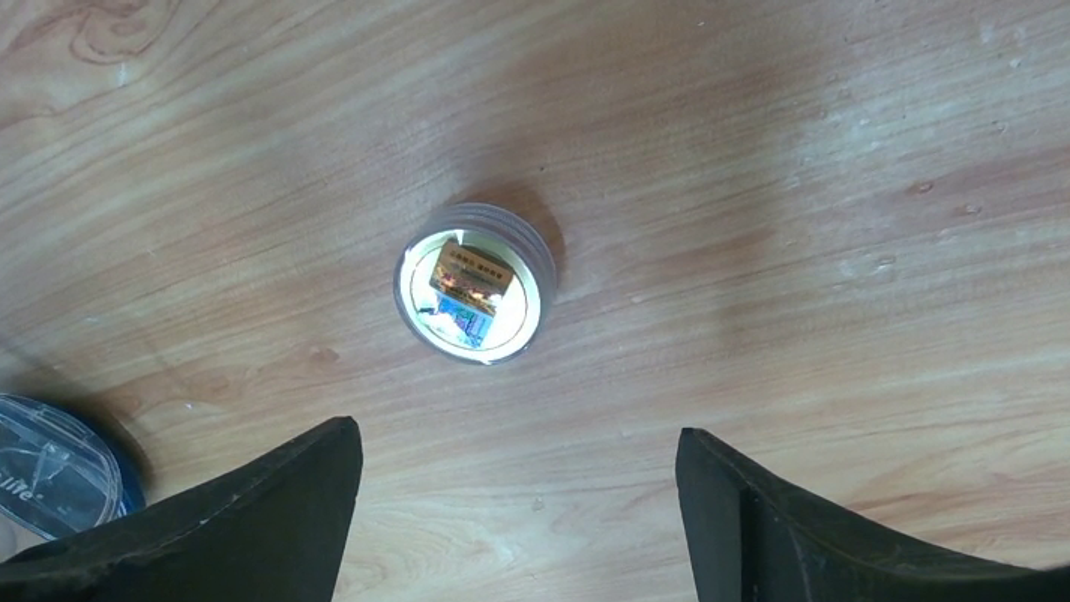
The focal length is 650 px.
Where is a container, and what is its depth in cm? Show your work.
Position in the image: (474, 281)
Opposite edges: (407, 247), (546, 317)
Size in pixels = √((546 - 407)² + (317 - 247)²) = 156 px
Real size ≈ 3.7 cm
Depth = focal length × real size / size in pixels = 650 × 3.7 / 156 = 15.4 cm
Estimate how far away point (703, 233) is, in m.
0.15
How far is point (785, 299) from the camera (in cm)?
15.9
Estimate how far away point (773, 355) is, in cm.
16.8
